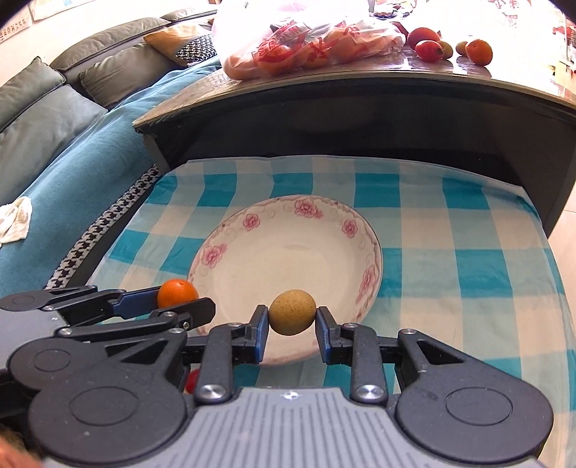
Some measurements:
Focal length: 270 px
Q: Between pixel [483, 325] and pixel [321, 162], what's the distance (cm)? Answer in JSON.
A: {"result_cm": 25.8}
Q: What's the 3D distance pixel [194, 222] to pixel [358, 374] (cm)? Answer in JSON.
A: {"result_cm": 33.0}
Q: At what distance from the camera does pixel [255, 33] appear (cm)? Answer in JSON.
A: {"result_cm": 23.9}
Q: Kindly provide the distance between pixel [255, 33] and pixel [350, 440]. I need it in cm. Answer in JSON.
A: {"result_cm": 35.9}
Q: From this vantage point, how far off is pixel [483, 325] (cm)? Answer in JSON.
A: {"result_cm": 17.6}
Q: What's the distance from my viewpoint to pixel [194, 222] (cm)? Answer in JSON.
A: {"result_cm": 35.0}
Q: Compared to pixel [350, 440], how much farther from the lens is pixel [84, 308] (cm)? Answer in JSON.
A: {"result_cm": 9.2}
